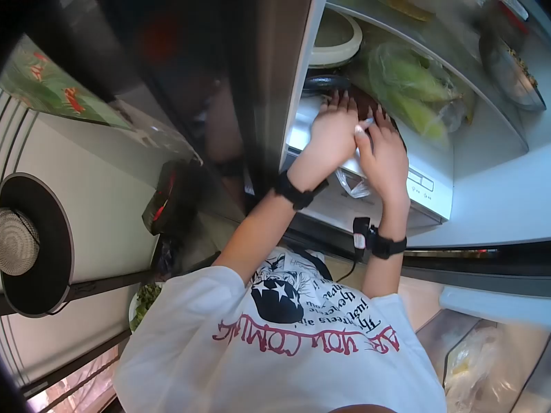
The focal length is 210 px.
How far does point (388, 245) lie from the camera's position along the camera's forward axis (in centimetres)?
29.7

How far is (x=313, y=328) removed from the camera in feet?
0.76

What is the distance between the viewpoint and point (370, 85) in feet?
0.98

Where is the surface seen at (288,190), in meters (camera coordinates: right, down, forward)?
(0.017, -0.022, 0.288)

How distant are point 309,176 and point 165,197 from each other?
0.83 metres

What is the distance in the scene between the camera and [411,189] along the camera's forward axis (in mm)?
326

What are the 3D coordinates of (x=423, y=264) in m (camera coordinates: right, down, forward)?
(0.306, 0.118, 0.351)

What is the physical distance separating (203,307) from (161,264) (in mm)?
1077

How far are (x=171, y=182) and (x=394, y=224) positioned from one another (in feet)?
2.92

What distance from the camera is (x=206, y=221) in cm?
124.8

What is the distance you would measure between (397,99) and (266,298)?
0.40 m

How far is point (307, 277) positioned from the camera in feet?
1.14

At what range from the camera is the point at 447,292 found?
268 millimetres

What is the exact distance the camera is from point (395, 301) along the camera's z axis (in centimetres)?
28.7

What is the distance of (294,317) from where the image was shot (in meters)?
0.26

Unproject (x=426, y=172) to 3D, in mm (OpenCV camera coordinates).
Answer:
(290, -70, 334)

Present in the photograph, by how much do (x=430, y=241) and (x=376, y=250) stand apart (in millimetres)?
205
